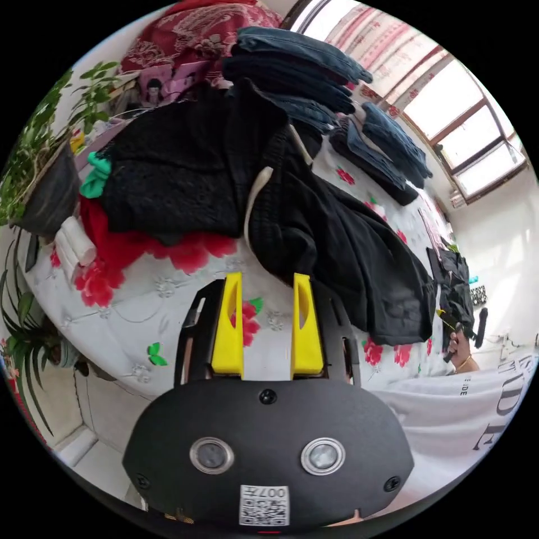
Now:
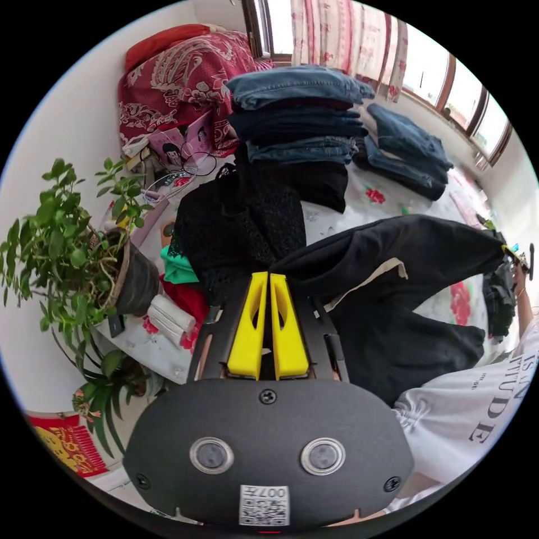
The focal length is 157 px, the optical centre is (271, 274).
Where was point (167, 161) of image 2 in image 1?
[145, 98]
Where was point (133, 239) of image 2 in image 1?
[77, 160]
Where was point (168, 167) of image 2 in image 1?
[143, 104]
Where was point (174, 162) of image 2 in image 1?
[151, 100]
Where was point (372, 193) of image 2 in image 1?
[343, 173]
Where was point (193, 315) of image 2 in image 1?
[94, 242]
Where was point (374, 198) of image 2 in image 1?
[343, 177]
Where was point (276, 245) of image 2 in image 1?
[217, 162]
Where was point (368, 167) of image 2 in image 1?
[344, 151]
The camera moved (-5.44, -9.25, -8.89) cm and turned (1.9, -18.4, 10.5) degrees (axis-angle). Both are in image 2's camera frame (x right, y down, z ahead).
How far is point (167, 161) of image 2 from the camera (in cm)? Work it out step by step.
In image 1: (145, 98)
Lens distortion: too large to triangulate
Depth by eye ~ 50.7 cm
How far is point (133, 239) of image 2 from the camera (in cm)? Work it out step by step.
In image 1: (77, 160)
Lens distortion: too large to triangulate
Depth by eye ~ 39.7 cm
